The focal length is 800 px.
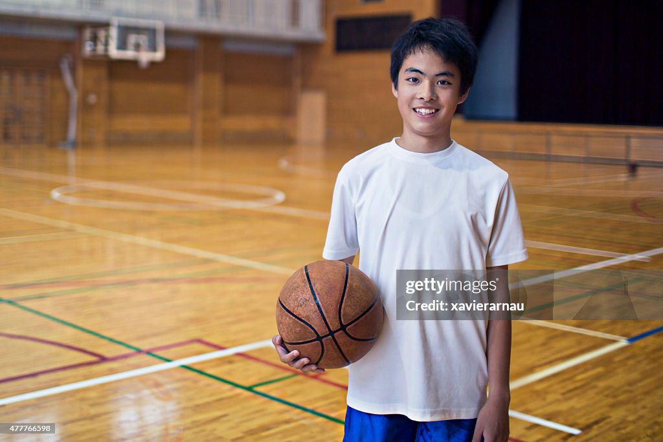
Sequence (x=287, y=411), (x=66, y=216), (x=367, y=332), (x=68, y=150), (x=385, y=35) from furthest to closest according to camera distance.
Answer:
(x=385, y=35) > (x=68, y=150) > (x=66, y=216) > (x=287, y=411) > (x=367, y=332)

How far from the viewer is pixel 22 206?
11242 millimetres

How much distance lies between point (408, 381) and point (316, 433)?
5.53ft

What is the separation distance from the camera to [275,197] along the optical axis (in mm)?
12781

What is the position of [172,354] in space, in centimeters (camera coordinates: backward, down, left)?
(-470, 79, 94)

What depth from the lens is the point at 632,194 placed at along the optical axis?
43.0 feet

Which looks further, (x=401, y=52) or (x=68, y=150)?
(x=68, y=150)

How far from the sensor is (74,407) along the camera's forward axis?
3.80 metres

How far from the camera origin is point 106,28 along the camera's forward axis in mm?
23422

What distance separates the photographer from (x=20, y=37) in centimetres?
2306

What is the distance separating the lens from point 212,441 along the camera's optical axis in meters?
3.43

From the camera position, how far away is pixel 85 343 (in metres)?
4.89

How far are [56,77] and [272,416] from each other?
22.8 meters

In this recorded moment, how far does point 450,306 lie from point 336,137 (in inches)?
1115

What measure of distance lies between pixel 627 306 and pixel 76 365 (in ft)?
13.3

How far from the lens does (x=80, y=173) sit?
1598cm

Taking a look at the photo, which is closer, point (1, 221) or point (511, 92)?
point (1, 221)

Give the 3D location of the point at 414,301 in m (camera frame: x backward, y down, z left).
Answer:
(-1.99, 0.20, -0.21)

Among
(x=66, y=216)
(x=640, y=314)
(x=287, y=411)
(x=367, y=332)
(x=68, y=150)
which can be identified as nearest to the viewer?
(x=367, y=332)

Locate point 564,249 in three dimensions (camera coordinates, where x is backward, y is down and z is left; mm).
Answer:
(-8492, 301, -2493)

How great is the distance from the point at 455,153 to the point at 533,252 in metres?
6.55

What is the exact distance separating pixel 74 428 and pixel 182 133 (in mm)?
24645

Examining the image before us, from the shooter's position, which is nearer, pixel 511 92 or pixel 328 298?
pixel 328 298
